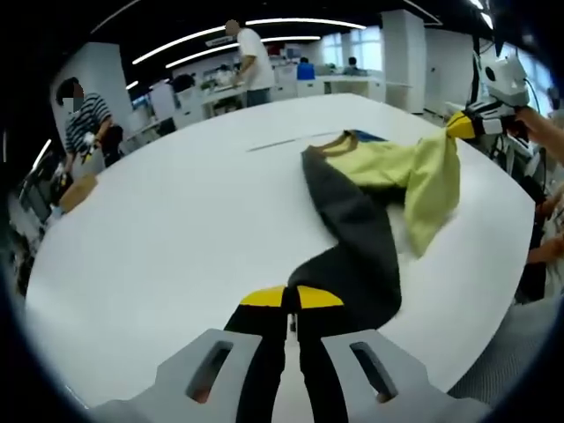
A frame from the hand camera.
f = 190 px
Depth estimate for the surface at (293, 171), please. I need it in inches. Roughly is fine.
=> approx. 14 in
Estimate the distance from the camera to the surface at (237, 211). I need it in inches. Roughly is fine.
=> approx. 11 in
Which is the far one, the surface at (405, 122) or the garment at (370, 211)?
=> the surface at (405, 122)
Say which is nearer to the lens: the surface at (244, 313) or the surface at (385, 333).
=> the surface at (244, 313)
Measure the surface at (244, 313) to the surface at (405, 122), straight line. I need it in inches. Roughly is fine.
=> approx. 29 in
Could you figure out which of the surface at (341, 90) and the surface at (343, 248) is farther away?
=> the surface at (341, 90)
